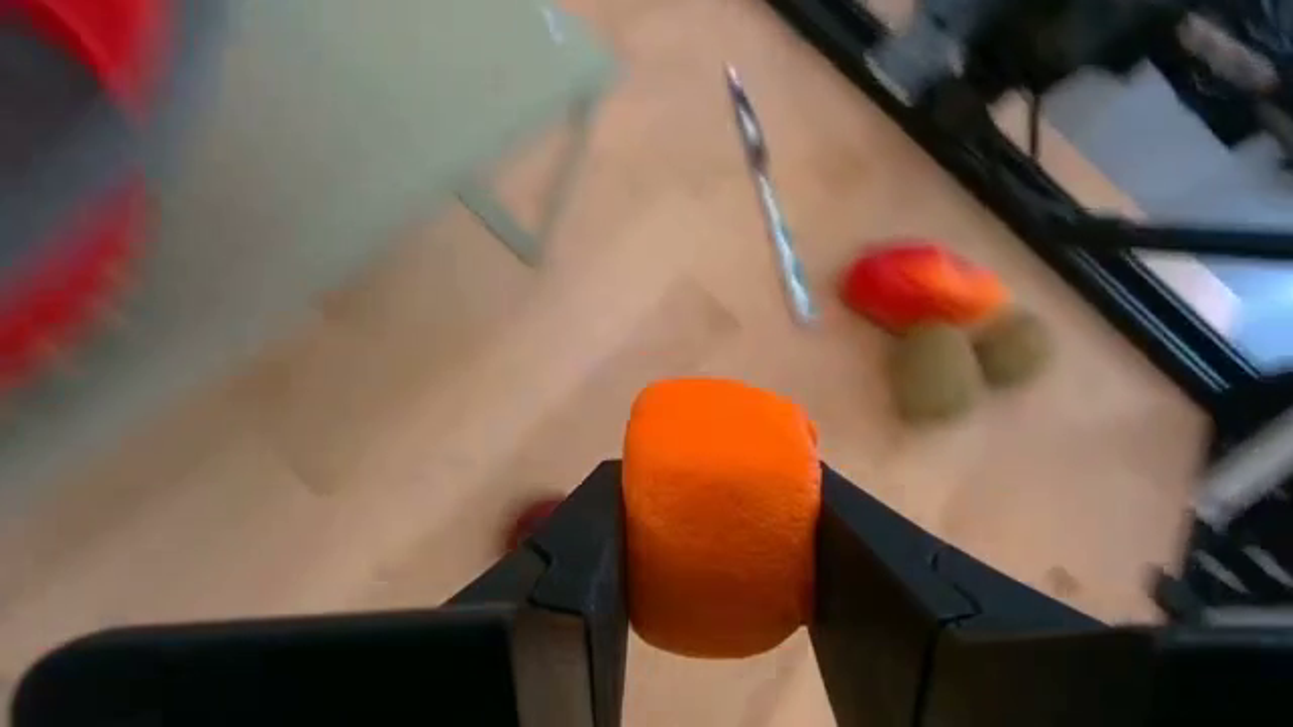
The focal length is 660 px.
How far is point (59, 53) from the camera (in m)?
0.18
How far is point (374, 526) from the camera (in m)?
0.32
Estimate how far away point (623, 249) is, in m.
0.43
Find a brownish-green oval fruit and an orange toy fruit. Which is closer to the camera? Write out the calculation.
Brownish-green oval fruit: at (932, 364), depth: about 43.9 cm
Orange toy fruit: at (720, 441), depth: about 9.0 cm
Depths: 9.0 < 43.9
Closer to the camera: orange toy fruit
